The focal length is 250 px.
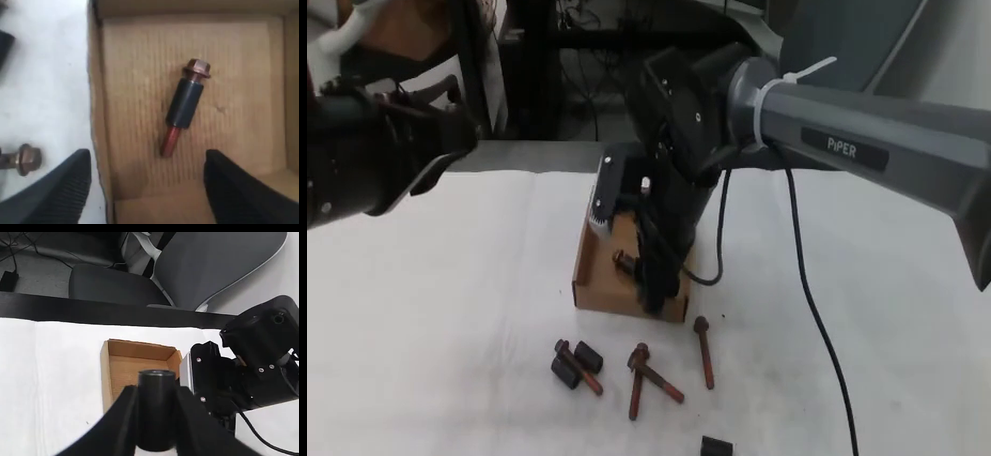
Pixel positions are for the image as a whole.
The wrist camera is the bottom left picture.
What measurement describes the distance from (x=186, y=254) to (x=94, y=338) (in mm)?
759

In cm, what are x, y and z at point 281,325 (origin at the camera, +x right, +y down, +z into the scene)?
(11.8, -1.7, 22.5)

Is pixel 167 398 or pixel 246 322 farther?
pixel 246 322

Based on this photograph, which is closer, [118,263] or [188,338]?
[188,338]

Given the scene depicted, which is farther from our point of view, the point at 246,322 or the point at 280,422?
the point at 280,422

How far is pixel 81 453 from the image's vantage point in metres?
0.066

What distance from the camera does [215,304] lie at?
1.141 metres

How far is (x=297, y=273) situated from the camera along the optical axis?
0.823 meters

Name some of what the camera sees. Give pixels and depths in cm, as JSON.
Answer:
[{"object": "black sleeve", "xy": [156, 394], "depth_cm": 11.1}]

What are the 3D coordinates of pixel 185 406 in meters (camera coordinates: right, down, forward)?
(0.014, 0.024, 0.095)

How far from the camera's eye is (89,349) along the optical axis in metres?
0.471

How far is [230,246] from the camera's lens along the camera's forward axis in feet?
3.041

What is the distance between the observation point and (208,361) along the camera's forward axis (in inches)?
11.03

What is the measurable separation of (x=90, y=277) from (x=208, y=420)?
112.7cm

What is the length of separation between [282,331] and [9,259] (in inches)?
70.67

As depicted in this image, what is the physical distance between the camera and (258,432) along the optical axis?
513 mm

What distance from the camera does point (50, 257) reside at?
5.895ft

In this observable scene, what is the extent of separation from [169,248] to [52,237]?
1.210 m
